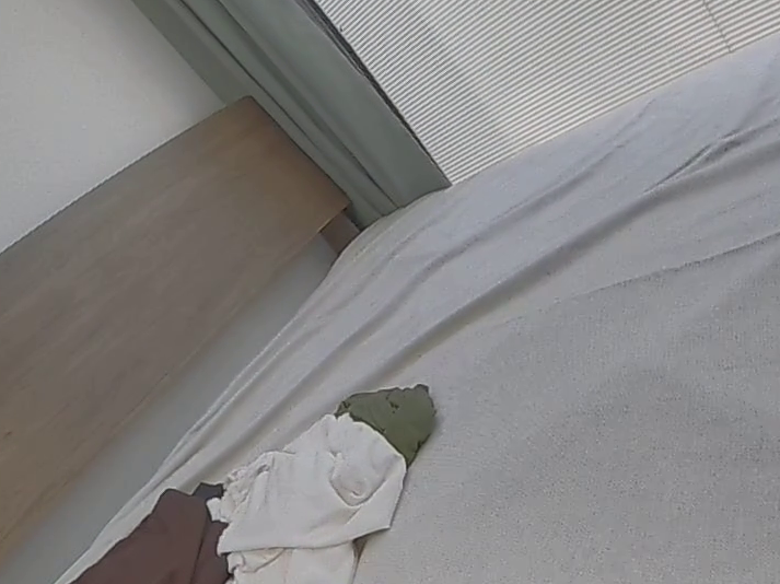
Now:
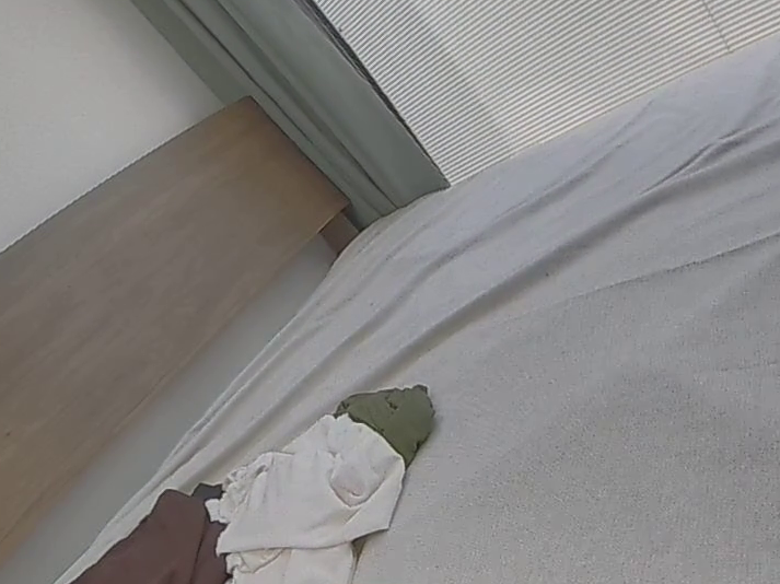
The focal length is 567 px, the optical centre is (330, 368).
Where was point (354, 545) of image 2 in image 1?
[355, 544]
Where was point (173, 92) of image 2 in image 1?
[174, 92]
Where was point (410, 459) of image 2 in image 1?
[411, 459]
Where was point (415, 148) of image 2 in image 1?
[415, 147]
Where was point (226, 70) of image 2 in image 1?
[228, 69]
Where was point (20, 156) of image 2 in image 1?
[21, 157]
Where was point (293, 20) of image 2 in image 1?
[294, 20]
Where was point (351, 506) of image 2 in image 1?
[352, 506]
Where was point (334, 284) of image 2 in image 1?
[335, 284]
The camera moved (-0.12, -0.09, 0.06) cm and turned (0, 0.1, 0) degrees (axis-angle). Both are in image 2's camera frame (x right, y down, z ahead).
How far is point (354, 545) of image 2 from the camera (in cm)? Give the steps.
Match in image 1: (355, 544)
Lens distortion: small
Without the rotation = (355, 544) rotated by (0, -0.1, 0) degrees = (354, 544)
Shift in y = 544 - 545 = -1 px, too small to triangulate
Depth by eye ≈ 44.6 cm
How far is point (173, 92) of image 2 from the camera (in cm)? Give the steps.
Match in image 1: (174, 92)
Lens distortion: too large to triangulate
Depth by eye ≈ 133.7 cm
